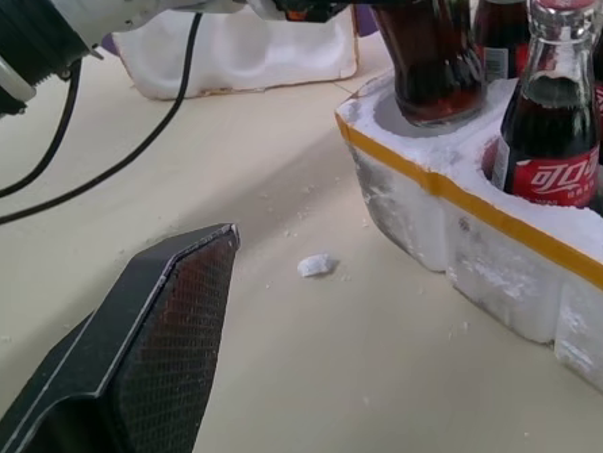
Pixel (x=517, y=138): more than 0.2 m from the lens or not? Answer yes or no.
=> yes
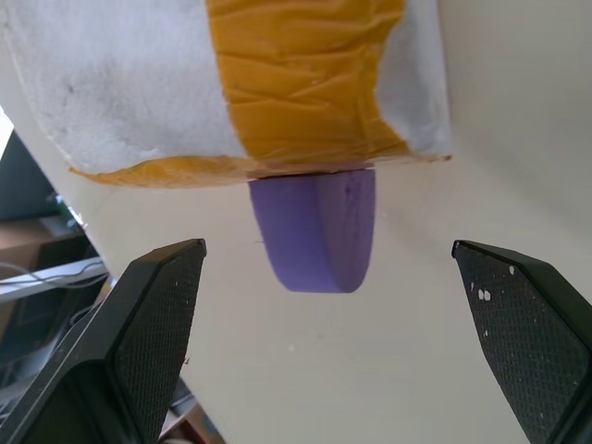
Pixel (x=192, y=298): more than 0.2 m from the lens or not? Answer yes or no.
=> no
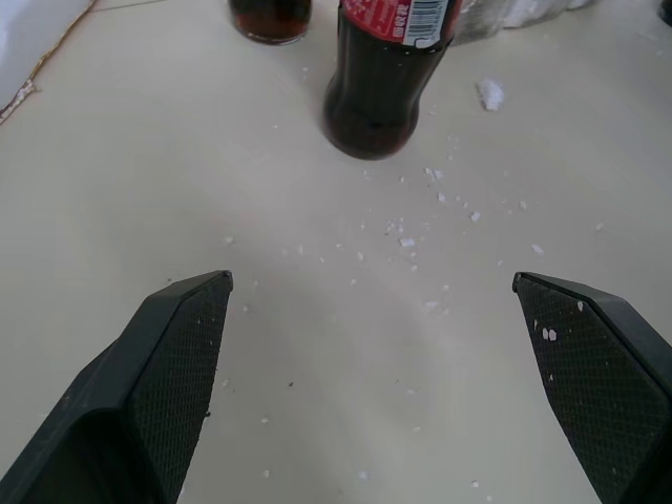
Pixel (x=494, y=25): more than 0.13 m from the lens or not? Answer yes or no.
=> yes
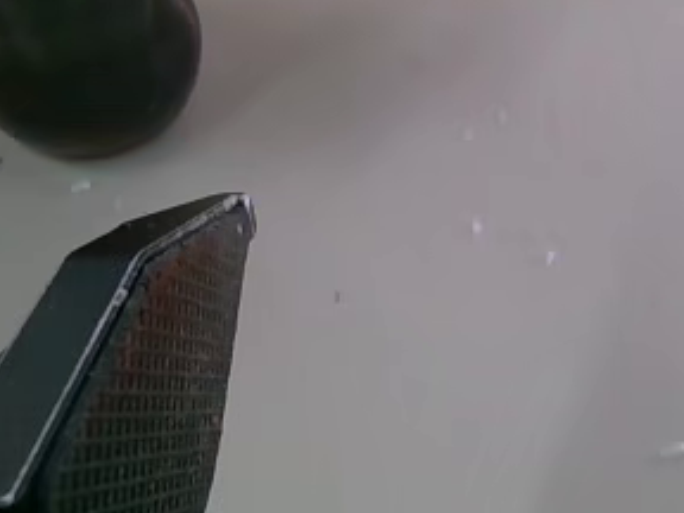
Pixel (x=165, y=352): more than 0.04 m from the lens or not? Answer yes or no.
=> yes
